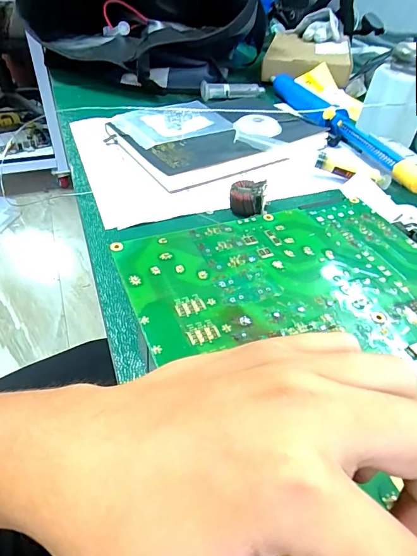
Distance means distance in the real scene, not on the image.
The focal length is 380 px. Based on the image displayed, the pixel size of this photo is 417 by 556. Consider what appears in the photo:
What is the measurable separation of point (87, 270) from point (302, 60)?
1.063 m

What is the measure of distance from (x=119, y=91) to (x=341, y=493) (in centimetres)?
56.5

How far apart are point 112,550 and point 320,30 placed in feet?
2.580

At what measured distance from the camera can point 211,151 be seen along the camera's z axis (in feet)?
1.249

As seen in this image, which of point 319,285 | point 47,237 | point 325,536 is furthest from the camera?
point 47,237

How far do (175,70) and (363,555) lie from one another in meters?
0.580

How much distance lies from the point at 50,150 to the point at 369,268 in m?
1.645

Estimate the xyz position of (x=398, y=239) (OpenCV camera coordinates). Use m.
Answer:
(0.132, -0.027, 0.263)

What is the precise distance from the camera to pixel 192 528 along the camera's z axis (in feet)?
0.303

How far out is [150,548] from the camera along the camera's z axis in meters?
0.095

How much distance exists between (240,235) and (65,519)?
18.3 centimetres

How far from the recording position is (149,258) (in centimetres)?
22.3

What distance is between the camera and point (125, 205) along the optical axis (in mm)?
451

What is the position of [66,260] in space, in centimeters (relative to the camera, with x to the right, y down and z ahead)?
(-55.2, -6.7, 146.8)

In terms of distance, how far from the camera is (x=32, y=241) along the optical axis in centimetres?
150.0

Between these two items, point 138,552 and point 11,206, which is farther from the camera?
point 11,206

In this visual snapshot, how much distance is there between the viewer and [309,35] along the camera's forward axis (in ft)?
2.199

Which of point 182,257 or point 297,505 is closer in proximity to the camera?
point 297,505

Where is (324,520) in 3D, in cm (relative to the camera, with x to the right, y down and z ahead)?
(2.7, 5.6, 8.7)

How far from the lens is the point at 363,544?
0.289 ft

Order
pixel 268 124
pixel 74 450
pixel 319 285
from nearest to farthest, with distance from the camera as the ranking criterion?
1. pixel 74 450
2. pixel 319 285
3. pixel 268 124

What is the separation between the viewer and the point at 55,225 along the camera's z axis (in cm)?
158.8

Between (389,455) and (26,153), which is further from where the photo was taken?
(26,153)
